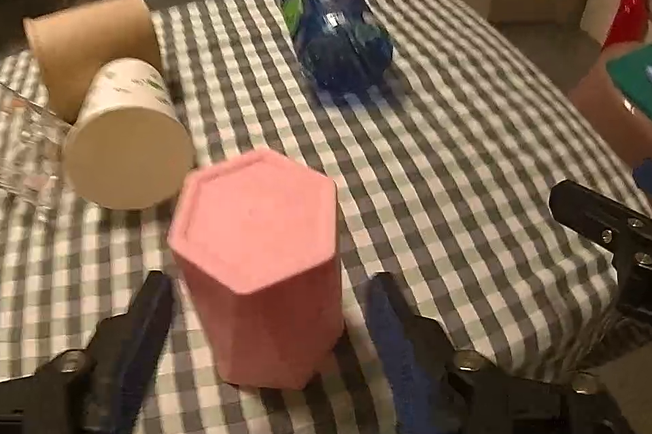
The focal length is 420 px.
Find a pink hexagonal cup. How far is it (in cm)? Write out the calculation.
Position in the image: (251, 241)
Edge pixels: (182, 273), (339, 265)
Size in pixels = √((339 - 182)² + (273 - 265)²) = 157 px
Real size ≈ 4.6 cm
Depth = focal length · real size / size in pixels = 420 · 4.6 / 157 = 12.3 cm
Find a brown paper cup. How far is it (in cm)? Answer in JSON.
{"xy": [74, 41], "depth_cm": 25.3}
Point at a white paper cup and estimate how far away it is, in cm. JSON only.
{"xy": [127, 146], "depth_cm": 21.3}
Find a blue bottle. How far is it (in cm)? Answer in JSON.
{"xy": [342, 47], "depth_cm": 27.0}
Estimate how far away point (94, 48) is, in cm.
25.9
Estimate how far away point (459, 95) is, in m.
0.297
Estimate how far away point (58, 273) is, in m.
0.215
